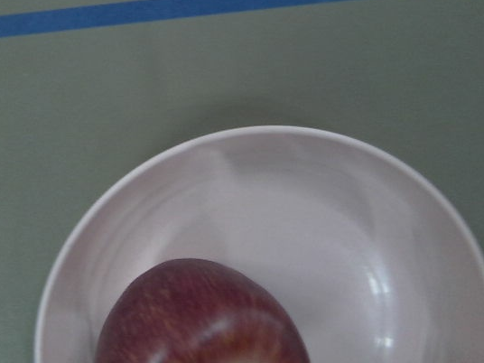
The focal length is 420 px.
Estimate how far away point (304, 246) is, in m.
0.20
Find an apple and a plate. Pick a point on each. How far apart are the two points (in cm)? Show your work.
Apple: at (190, 311), depth ~ 14.9 cm
Plate: at (371, 261), depth ~ 19.4 cm
Difference across the image ~ 8.3 cm
Depth difference = 19.4 - 14.9 = 4.5 cm
Straight-line distance = sqrt(difference across the image**2 + depth difference**2) = sqrt(8.3**2 + 4.5**2) = 9.4 cm
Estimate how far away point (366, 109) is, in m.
0.20
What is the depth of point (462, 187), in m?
0.20
